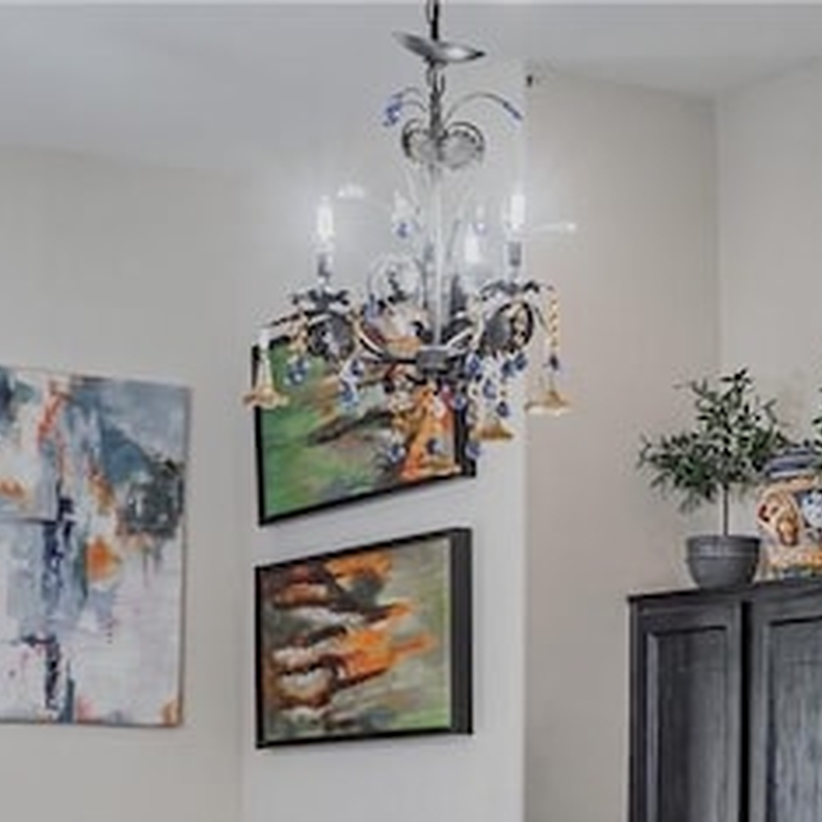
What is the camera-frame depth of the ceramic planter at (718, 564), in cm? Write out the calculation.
Edge pixels: (684, 560), (760, 560)
Real size parallel to the image plane: about 17.0 cm
Size in pixels = 760 - 684 = 76 px
Focal length: about 2550 px
Distance from the camera = focal length * real size / size in pixels = 2550 * 17.0 / 76 = 570.4 cm
